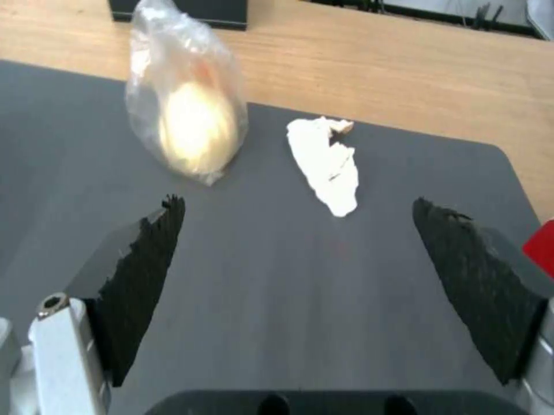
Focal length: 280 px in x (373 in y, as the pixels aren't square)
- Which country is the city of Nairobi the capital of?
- Nairobi is the capital of Kenya.
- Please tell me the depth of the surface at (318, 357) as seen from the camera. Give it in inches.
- 7.8in
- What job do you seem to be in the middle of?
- Possibly picking up or clearing items from a tabletop.
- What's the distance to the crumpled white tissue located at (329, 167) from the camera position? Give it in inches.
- 10.8in
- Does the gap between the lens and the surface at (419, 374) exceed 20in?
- no
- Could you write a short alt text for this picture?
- An open robot gripper above a grey mat with a couple of items on it.
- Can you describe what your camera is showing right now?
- Two dark gripper fingers are spread over a dark grey mat on a wooden table, with a clear plastic bag holding something pale and round and a crumpled white piece of material lying near the mat's far edge.
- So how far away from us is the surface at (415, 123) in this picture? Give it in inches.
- 14.0in
